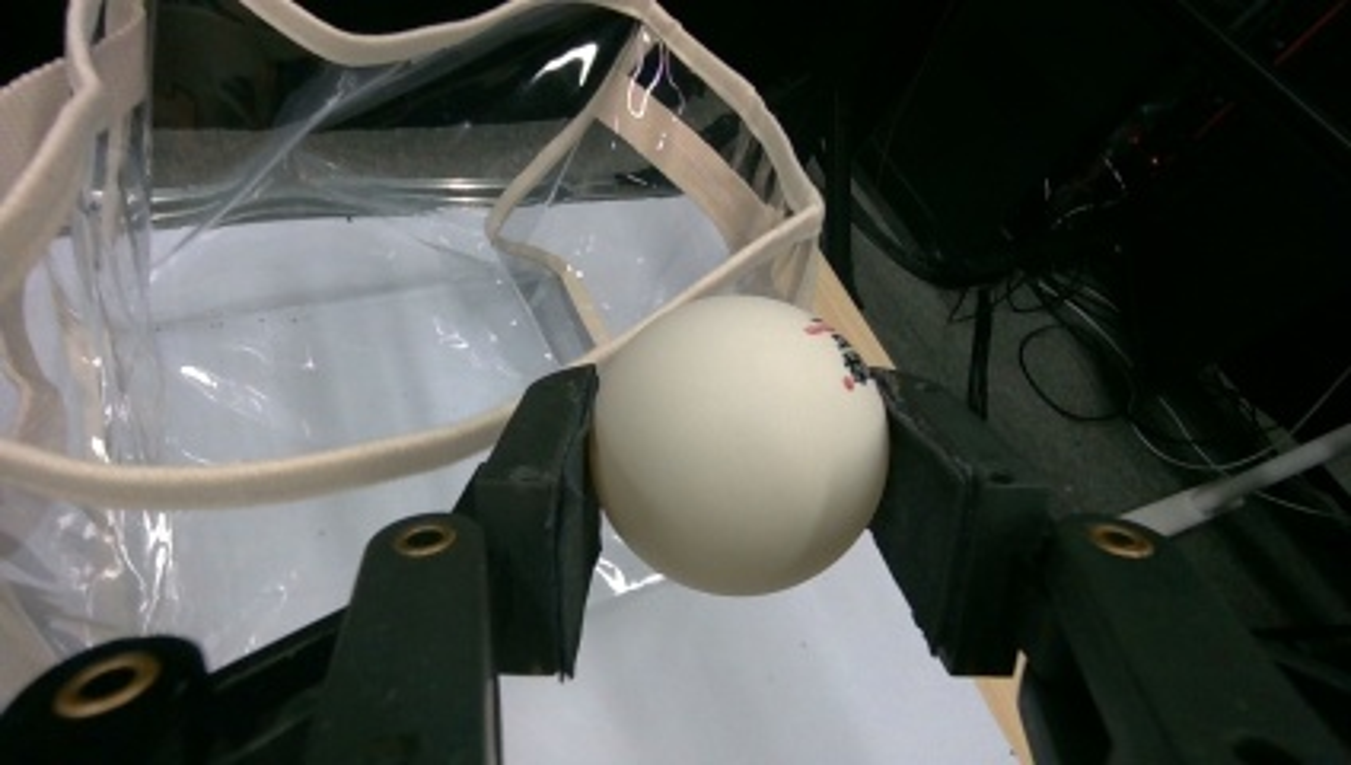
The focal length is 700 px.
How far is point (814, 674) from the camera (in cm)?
34.3
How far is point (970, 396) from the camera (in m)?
1.410
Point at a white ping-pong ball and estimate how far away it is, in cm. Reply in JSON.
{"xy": [737, 425], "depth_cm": 8.0}
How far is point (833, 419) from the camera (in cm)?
8.2
